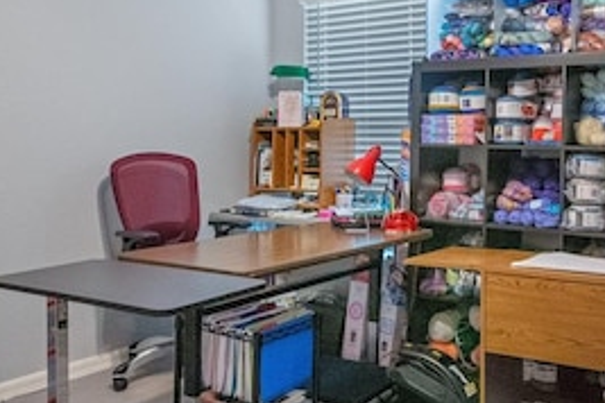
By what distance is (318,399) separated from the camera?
10.3 feet

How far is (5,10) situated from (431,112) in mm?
2121

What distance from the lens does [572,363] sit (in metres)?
2.67

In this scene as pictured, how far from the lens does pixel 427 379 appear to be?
310 centimetres

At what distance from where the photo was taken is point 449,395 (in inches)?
119

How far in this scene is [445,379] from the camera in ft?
10.1

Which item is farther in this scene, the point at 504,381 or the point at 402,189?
the point at 402,189

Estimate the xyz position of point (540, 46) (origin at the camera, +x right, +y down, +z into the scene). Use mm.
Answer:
(1160, -755, 3291)

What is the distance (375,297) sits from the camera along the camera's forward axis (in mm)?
3887

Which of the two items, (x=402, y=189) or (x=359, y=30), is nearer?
(x=402, y=189)

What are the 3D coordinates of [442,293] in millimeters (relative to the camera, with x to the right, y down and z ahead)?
(686, 441, 3378)

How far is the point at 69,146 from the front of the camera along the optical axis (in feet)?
12.8

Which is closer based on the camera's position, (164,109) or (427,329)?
(427,329)

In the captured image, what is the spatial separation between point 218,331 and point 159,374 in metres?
1.27

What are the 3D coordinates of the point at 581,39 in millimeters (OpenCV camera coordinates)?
(1326, -770, 3188)

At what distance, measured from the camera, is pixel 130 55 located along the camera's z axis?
162 inches

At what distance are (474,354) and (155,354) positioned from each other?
5.66 feet

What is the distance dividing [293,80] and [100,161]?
142 centimetres

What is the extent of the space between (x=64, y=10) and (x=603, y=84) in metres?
2.74

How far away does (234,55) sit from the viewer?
4700 mm

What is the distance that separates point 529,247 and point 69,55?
257cm

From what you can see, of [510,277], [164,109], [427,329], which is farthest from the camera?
[164,109]

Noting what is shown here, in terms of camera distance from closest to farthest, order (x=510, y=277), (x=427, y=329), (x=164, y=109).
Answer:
(x=510, y=277) → (x=427, y=329) → (x=164, y=109)
